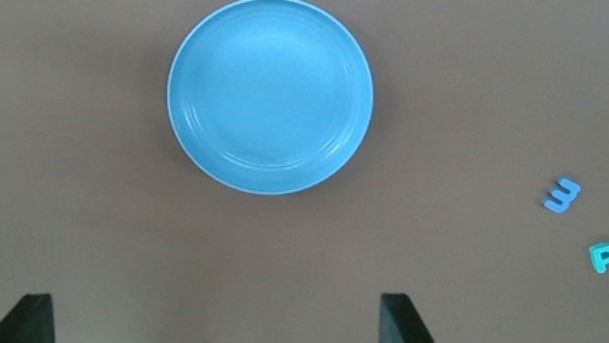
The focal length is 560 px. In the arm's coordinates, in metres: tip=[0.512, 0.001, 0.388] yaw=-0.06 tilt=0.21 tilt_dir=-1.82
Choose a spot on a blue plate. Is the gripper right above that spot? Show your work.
Blue plate: pixel (269, 93)
Spot straight below the gripper: (258, 41)
Error right in the picture ≈ 0.010 m
Error up in the picture ≈ -0.051 m
Picture right, in the arm's axes = (cos(yaw), sin(yaw)) = (cos(-0.06), sin(-0.06)) = (0.998, -0.060)
Picture up, in the arm's axes = (-sin(yaw), cos(yaw)) = (0.060, 0.998)
Move = error right × picture right + error up × picture up = 0.010 × (0.998, -0.060) + (-0.051) × (0.060, 0.998) = (0.007, -0.051) m
Target = tip + move = (0.512, 0.001) + (0.007, -0.051) = (0.519, -0.050) m
Length of the move = √(0.007² + (-0.051)²) = 0.051 m
Lined up (within 0.02 m)? 0.051 ≥ 0.02, so no
